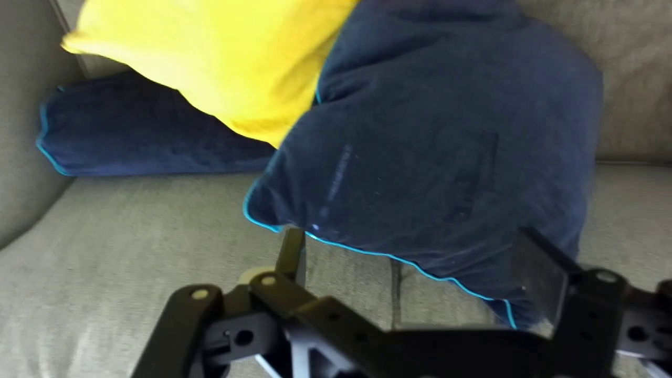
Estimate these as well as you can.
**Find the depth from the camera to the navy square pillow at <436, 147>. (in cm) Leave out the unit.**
38.7

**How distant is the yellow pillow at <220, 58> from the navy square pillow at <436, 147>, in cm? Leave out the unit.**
27.3

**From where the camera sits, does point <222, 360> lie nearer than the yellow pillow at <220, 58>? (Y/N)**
Y

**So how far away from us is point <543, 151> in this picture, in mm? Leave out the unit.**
413

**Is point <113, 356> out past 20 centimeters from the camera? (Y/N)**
Y

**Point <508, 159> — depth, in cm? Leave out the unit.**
40.2

